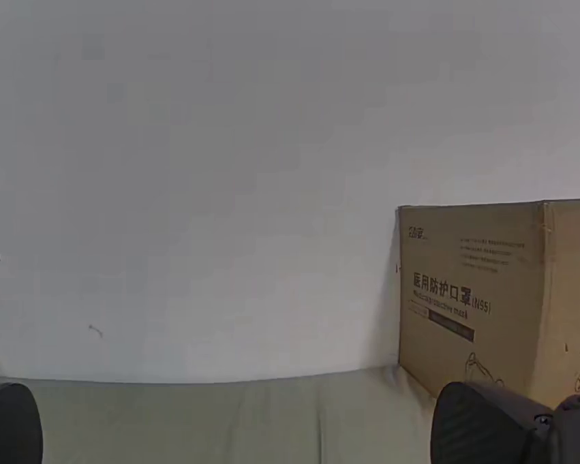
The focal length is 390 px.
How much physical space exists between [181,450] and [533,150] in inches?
56.16

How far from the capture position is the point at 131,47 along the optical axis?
1007 mm

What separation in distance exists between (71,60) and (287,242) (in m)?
0.87

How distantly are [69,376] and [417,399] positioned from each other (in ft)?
3.29

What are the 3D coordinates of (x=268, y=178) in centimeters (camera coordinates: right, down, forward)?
(-5.9, -15.3, 109.6)

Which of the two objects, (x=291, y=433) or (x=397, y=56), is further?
(x=397, y=56)

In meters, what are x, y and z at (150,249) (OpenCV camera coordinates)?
(-0.390, 0.052, 1.042)

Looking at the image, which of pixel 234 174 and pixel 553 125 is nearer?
pixel 234 174

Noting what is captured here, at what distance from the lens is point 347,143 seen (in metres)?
1.13

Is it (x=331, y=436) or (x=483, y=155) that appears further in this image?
(x=483, y=155)

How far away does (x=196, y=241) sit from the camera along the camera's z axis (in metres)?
1.06

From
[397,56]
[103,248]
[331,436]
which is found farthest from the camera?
[397,56]

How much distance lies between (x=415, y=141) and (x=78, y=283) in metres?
1.11

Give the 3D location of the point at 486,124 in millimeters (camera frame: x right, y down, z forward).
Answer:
(677, -352, 1189)

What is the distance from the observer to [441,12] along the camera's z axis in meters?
1.16

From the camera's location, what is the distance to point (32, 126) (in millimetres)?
960

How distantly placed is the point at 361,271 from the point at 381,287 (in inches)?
3.30

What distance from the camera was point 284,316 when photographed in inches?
43.98

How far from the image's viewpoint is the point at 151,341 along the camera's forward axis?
1.05 metres

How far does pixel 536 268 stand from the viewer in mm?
600

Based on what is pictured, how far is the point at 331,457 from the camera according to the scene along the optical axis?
2.268 feet

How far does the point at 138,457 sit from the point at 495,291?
2.589ft

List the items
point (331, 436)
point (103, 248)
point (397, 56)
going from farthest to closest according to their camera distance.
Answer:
point (397, 56), point (103, 248), point (331, 436)
